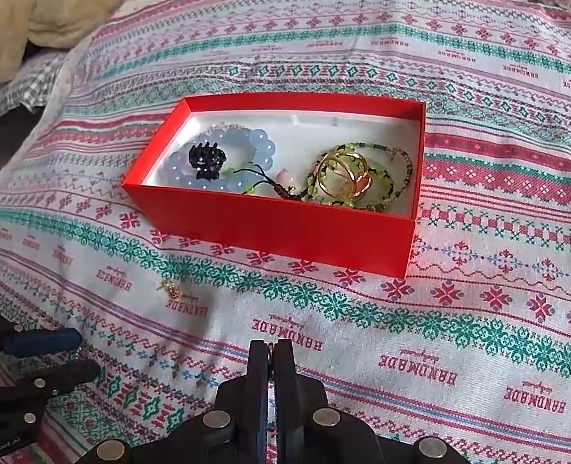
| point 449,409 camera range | 148 mm. |
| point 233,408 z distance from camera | 82 mm. |
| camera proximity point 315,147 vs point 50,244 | Point 315,147. |
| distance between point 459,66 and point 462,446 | 348 mm. |
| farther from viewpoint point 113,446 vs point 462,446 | Point 462,446. |
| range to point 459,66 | 303 mm. |
